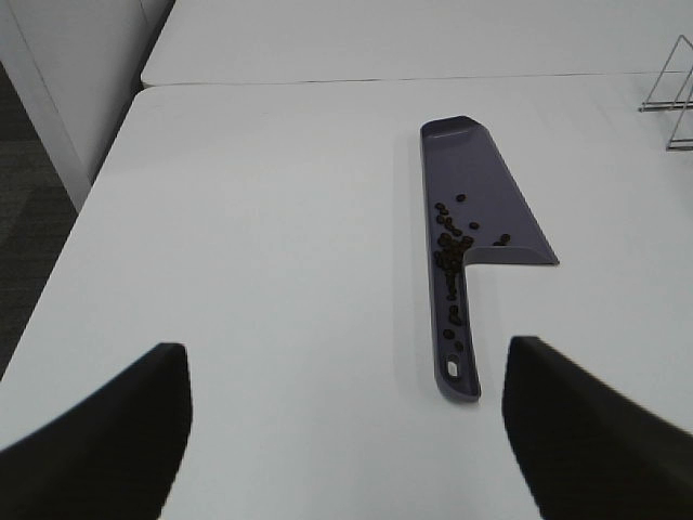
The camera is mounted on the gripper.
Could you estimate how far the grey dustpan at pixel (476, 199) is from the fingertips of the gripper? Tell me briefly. About 0.428 metres from the grey dustpan.
